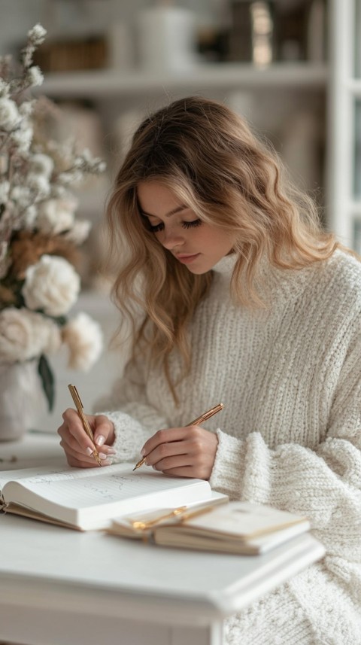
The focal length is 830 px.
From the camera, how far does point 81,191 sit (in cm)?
309

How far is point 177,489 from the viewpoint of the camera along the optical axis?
3.68ft

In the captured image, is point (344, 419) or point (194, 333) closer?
point (344, 419)

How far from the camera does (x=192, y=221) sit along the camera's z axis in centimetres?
143

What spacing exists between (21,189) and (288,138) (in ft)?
4.89

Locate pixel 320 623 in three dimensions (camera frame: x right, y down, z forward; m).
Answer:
(0.19, 0.42, 1.15)

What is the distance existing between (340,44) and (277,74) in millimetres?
241

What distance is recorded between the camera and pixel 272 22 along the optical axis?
9.34ft

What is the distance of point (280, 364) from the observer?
1.44 metres

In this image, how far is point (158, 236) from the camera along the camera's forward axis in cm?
152

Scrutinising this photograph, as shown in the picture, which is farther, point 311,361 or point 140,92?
point 140,92

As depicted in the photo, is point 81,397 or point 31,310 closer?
point 31,310

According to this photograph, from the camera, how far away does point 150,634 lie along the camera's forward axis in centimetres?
88

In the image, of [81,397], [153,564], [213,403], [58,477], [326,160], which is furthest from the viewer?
[326,160]

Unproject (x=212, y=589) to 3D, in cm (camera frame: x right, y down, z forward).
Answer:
(3, 26, 80)

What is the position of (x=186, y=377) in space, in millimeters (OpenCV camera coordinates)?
(11, 105, 1593)

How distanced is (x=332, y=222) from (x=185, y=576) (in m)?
2.07

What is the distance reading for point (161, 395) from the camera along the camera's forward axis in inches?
63.4

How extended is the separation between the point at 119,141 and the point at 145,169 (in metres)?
1.66

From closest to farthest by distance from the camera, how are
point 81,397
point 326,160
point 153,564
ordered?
1. point 153,564
2. point 81,397
3. point 326,160

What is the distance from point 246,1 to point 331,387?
1920 mm

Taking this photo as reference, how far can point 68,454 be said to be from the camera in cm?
137

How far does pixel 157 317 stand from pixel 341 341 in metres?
0.39
